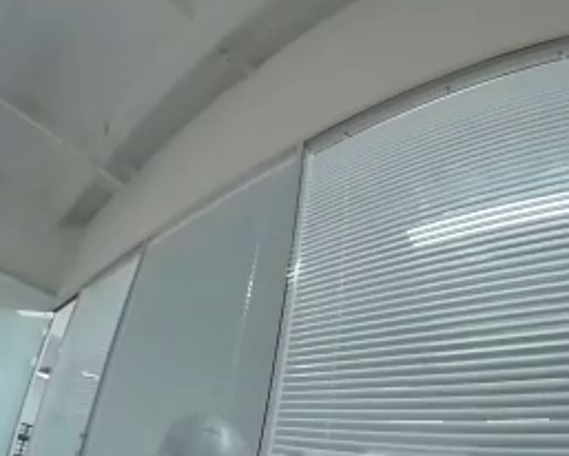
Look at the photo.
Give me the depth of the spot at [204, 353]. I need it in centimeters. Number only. 93.5
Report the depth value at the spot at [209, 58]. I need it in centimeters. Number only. 187.1
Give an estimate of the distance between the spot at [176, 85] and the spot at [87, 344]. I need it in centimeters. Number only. 159.1
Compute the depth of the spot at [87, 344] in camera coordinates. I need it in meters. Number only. 1.588
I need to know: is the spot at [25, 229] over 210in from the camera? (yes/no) no
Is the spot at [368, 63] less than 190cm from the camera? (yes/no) yes
